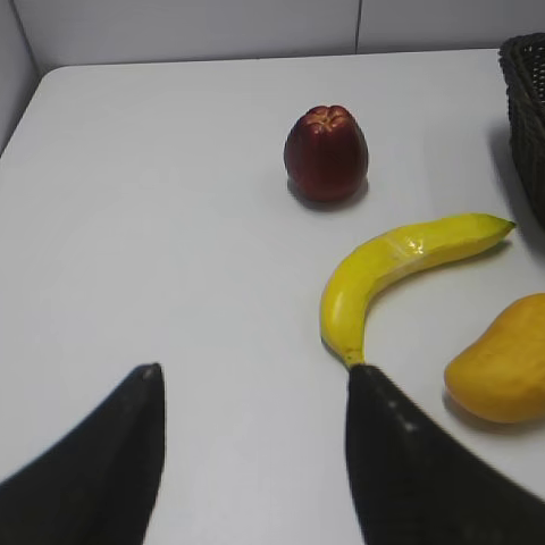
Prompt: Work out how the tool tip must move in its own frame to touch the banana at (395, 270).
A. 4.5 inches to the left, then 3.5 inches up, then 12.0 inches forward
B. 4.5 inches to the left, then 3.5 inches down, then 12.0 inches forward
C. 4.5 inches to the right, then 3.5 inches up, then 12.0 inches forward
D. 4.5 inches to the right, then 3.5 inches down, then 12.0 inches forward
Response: D

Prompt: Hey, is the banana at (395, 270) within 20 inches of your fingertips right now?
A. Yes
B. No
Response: A

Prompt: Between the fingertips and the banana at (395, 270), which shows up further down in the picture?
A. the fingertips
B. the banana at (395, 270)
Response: A

